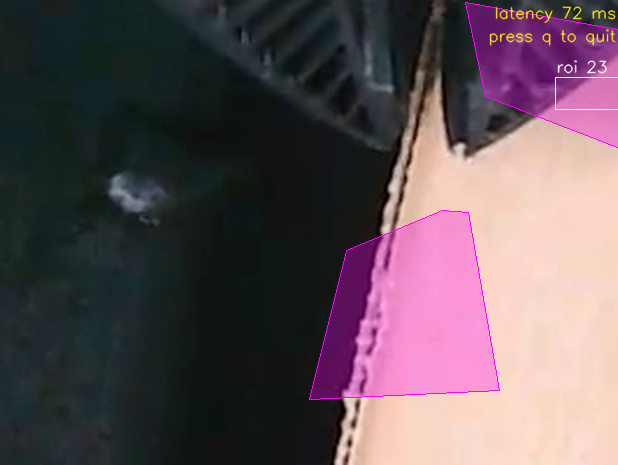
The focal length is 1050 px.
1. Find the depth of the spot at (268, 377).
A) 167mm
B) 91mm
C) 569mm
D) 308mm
A
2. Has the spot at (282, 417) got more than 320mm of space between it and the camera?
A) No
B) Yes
A
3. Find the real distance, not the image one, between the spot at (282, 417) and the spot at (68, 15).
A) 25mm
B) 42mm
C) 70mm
C
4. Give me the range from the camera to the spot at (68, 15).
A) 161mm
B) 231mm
A
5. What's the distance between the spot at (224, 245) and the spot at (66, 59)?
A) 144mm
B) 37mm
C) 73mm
B
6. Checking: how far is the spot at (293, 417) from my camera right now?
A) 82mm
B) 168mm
B
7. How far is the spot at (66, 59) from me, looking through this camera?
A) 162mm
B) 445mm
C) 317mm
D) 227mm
A
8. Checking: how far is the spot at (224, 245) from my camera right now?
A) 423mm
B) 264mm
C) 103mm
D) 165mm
D
